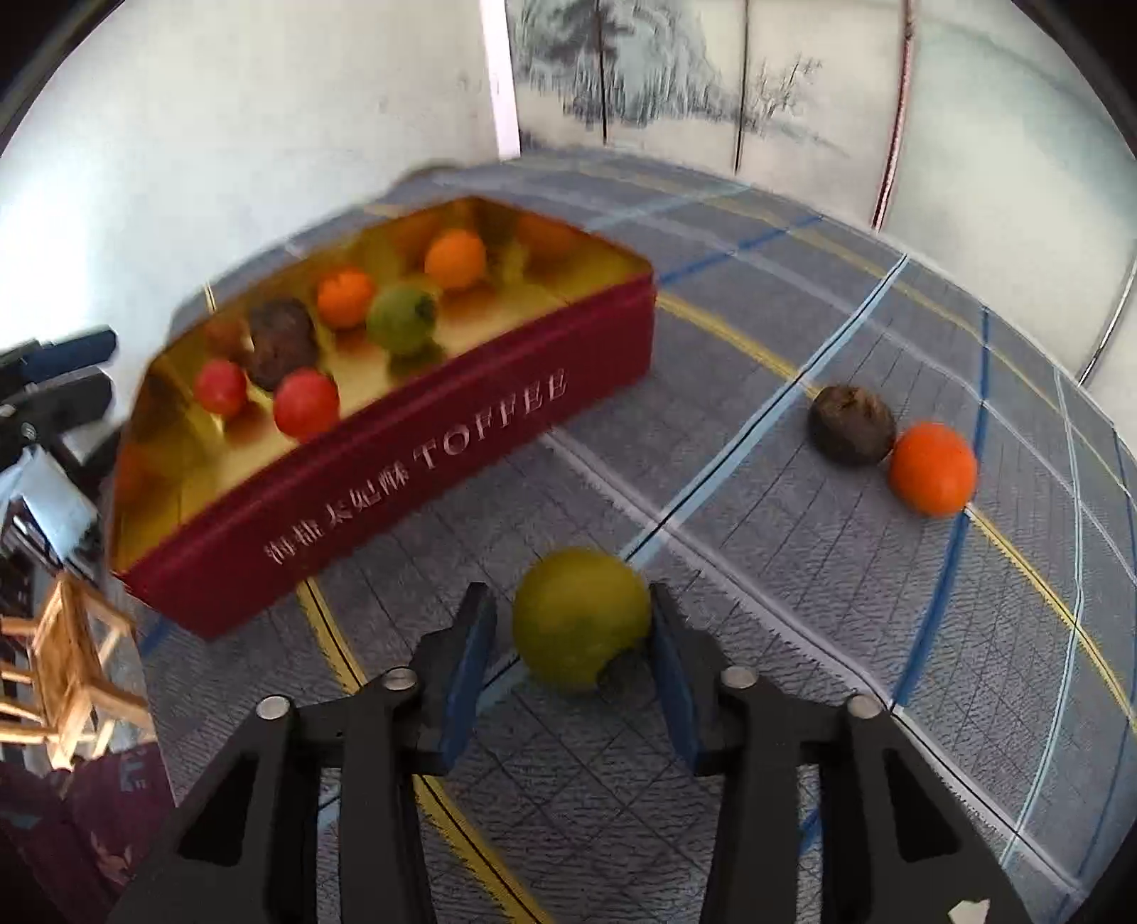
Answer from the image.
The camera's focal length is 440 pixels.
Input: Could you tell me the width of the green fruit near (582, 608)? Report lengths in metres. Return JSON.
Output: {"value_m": 0.035}
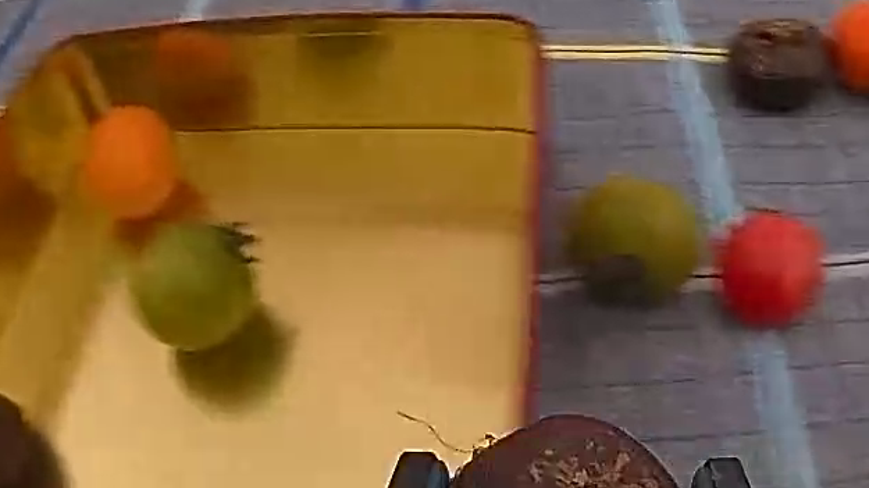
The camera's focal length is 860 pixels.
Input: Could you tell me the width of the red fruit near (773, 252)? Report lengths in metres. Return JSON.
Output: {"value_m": 0.029}
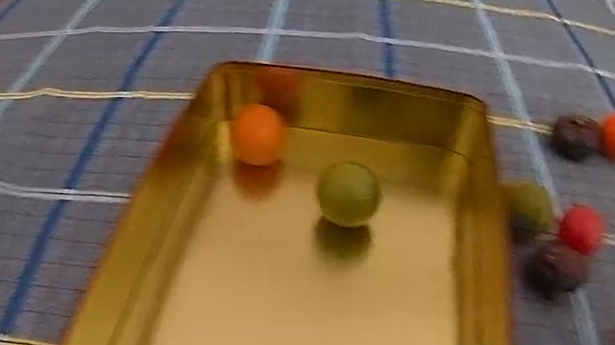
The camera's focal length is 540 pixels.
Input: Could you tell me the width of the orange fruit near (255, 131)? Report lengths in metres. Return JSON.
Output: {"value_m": 0.033}
